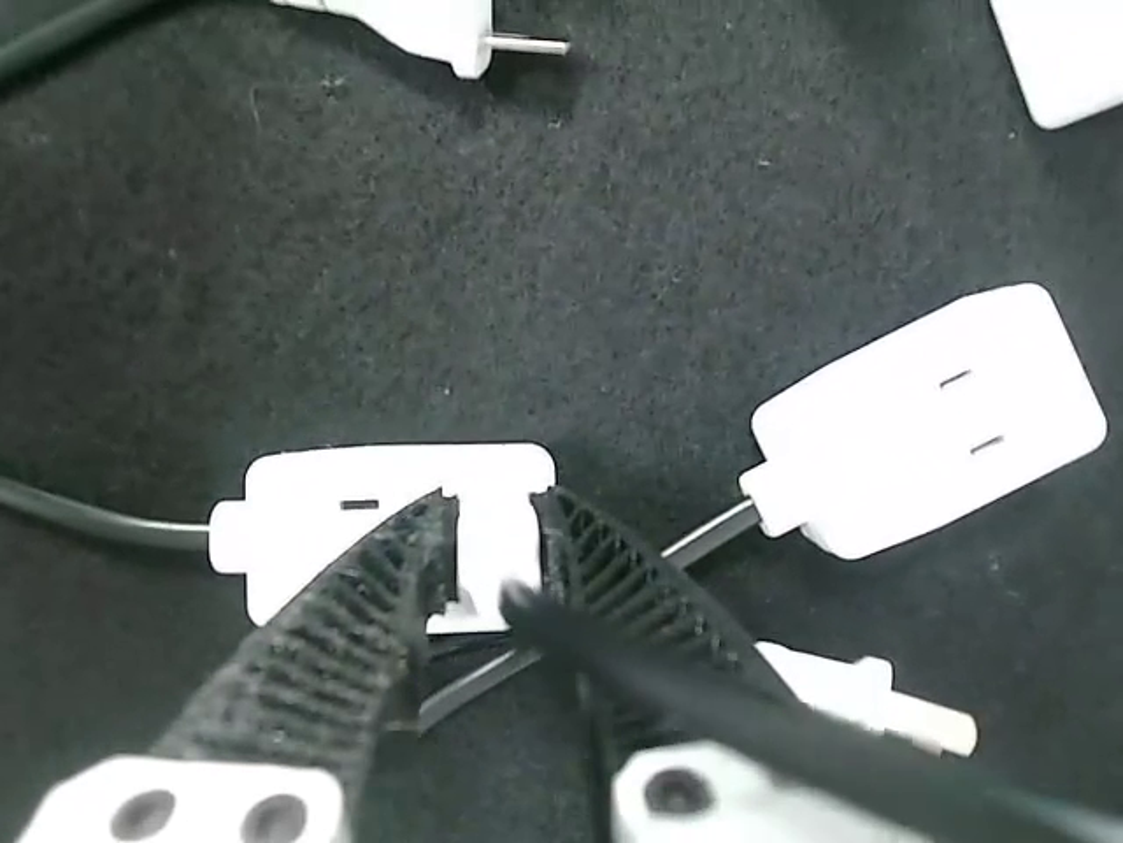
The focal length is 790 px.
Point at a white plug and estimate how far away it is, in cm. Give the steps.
Pixel: (965, 404)
Edges: (758, 509), (1075, 350)
Span in the image = √((1075 − 758)² + (509 − 350)²) = 355 px
True span ≈ 5.5 cm
Distance = focal length × true span / span in the image = 790 × 5.5 / 355 = 12.2 cm
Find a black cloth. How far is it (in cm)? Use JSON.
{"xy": [283, 236], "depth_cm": 13.8}
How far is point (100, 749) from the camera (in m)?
0.14
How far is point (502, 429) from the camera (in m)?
0.14
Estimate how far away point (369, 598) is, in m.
0.10
